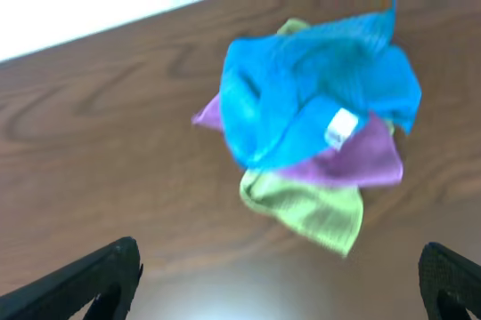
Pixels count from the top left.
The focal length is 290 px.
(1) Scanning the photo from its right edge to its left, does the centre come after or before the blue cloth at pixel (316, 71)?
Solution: after
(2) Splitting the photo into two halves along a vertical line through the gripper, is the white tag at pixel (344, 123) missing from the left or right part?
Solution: left
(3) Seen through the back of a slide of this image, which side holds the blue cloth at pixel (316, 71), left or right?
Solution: left
